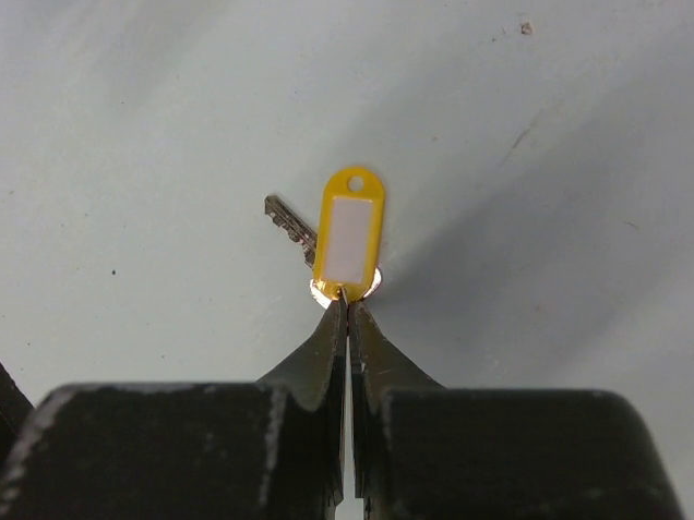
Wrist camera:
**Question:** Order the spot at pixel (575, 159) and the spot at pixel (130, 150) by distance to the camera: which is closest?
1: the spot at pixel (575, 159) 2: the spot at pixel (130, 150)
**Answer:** 1

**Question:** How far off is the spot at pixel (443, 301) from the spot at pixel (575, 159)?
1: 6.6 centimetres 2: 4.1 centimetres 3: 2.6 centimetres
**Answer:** 1

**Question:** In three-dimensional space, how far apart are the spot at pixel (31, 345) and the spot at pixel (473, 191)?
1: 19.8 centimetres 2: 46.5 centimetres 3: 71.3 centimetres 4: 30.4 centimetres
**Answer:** 1

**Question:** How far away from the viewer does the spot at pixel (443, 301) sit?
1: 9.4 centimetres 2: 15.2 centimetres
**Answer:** 2

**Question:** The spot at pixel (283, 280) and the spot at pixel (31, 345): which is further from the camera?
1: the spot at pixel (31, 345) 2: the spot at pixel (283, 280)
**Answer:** 1

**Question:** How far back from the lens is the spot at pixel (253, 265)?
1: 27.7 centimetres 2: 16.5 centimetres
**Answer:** 2

